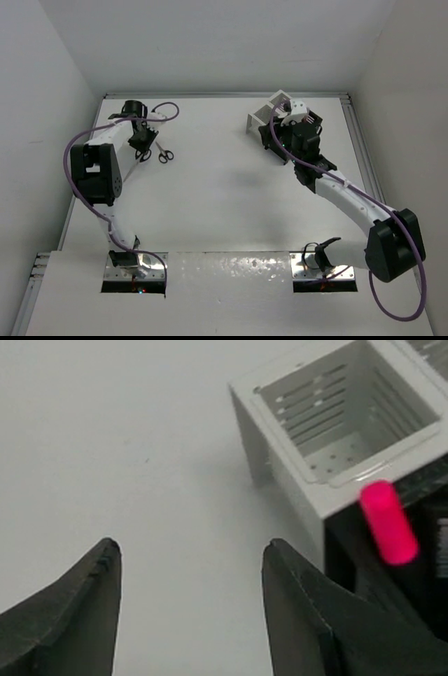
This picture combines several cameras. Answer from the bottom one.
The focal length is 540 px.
Tell me the distance between the camera and the joined white box seen at (399, 396).
Answer:
That's 32.2 centimetres.
Estimate how far the joined white box seen at (399, 396) sits to the left or right of the gripper tips.
Answer:
Roughly 12.3 centimetres to the right for the joined white box seen at (399, 396).
